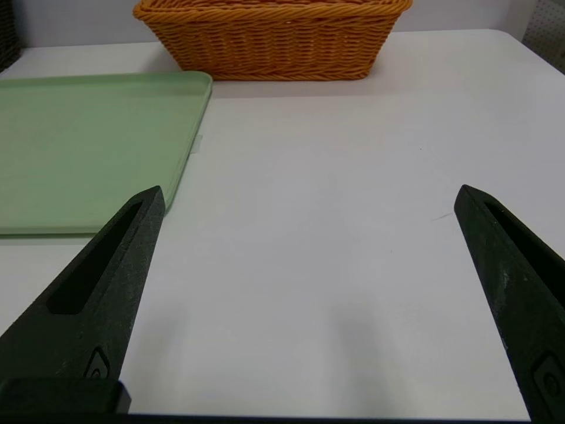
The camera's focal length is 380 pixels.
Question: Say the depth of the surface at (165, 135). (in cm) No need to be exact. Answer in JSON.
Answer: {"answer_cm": 36}

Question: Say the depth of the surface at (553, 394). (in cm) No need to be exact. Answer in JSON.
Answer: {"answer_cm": 7}

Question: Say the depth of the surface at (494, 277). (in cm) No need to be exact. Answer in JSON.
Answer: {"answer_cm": 10}

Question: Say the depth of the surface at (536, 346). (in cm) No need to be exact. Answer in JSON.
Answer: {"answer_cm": 8}

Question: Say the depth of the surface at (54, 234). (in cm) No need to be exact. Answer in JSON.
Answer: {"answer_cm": 27}

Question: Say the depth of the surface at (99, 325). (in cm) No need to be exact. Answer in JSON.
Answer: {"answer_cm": 7}

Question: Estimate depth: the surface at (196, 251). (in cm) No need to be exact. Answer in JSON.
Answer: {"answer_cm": 25}

